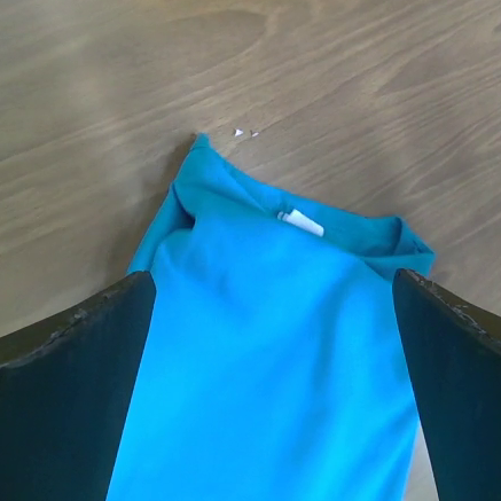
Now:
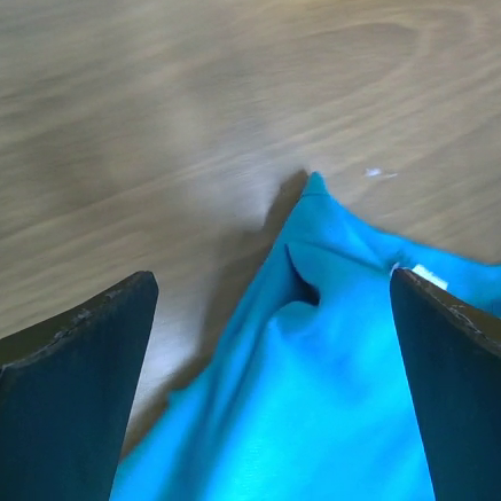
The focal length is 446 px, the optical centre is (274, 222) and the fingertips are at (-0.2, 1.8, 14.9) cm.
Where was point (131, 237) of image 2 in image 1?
[30, 191]
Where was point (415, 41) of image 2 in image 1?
[263, 24]
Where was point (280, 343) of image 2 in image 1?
[167, 272]
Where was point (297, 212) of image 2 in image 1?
[187, 164]
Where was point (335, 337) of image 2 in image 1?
[224, 270]
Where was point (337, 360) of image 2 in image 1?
[228, 289]
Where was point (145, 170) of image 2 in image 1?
[38, 135]
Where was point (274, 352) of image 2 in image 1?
[162, 279]
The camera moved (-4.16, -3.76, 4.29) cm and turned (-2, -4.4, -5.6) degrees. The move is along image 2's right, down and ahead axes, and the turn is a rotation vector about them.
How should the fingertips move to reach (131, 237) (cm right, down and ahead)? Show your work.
Same point in image 1: (30, 191)
Lens distortion: small
Corrected for the turn = (30, 191) rotated by (2, 4.4, 5.6) degrees = (77, 156)
Parallax in y = 156 − 237 = -81 px
Pixels from centre = 156 − 222 = -66 px
Depth = (focal length × move down − pixels from centre × move ahead) / parallax = (446 × (-3.76) − (-66) × 4.29) / (-81) = (-1676.96 − (-283.14)) / (-81) = -1393.82 / (-81) = 17.2 cm
Right of the camera = (x − centre x) × depth / focal length = (131 − 274) × 17.2 / 446 = -5.5 cm
Down from the camera = (y − centre y) × depth / focal length = (237 − 222) × 17.2 / 446 = 0.6 cm
Offset = (right, down, depth) − fingertips = (-5.5, 0.6, 17.2) − (-0.2, 1.8, 14.9) = (-5.3, -1.2, 2.3) cm
Would closing now pinch that exact spot? no
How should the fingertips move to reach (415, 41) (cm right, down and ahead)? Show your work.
Same point in image 1: (263, 24)
Lens distortion: small
Corrected for the turn = (263, 24) rotated by (2, 4.4, 5.6) degrees = (318, 6)
Parallax in x = 318 − 415 = -97 px
Pixels from centre = 318 − 274 = 44 px
Depth = (focal length × move right − pixels from centre × move ahead) / parallax = (446 × (-4.16) − 44 × 4.29) / (-97) = (-1855.36 − 188.76) / (-97) = -2044.12 / (-97) = 21.1 cm
Right of the camera = (x − centre x) × depth / focal length = (415 − 274) × 21.1 / 446 = 6.7 cm
Down from the camera = (y − centre y) × depth / focal length = (41 − 222) × 21.1 / 446 = -8.6 cm
Offset = (right, down, depth) − fingertips = (6.7, -8.6, 21.1) − (-0.2, 1.8, 14.9) = (6.9, -10.4, 6.2) cm
Would closing now pinch that exact spot? no
